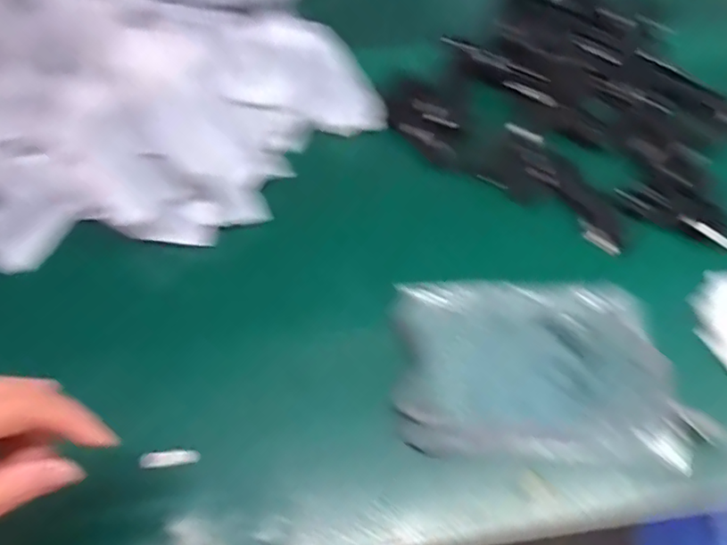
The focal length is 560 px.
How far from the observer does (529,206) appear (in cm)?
54.6

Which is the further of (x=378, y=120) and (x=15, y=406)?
(x=378, y=120)

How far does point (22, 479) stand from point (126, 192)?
0.28 metres

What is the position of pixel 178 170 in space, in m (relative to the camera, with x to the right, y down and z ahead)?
(-0.165, -0.091, 0.495)

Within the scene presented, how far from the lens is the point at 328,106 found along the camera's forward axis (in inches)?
22.39

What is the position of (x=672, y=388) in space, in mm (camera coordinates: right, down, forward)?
(248, 93, 449)

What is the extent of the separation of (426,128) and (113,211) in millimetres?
309

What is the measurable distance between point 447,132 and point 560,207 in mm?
135

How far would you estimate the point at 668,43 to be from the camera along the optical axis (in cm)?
67.6

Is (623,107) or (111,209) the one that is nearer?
(111,209)

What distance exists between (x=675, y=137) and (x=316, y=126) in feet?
1.22

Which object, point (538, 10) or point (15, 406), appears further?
point (538, 10)

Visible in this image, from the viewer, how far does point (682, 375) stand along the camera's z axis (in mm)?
456

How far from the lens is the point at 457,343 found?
43.8 cm

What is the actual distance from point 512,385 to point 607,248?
18.4 cm

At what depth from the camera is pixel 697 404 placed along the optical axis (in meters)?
0.45

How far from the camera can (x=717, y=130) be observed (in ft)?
1.99

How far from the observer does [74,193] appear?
48.3 centimetres

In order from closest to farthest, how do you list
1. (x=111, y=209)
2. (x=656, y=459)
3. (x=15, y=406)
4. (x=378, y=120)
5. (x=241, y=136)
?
(x=15, y=406) < (x=656, y=459) < (x=111, y=209) < (x=241, y=136) < (x=378, y=120)

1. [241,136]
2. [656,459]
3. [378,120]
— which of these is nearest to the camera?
[656,459]

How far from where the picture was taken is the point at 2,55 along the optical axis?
0.55 metres

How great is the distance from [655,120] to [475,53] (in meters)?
0.20

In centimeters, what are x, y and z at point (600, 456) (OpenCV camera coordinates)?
(17.8, 13.8, 41.8)
